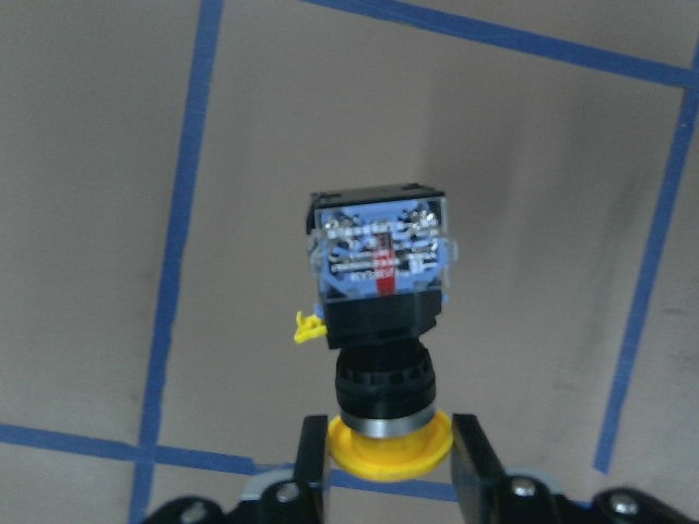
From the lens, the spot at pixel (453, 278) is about 25.9 cm away.
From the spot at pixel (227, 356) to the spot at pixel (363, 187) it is 10.9 cm.
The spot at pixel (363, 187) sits 24.9 cm from the camera.
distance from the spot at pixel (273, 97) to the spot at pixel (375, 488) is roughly 20.8 cm
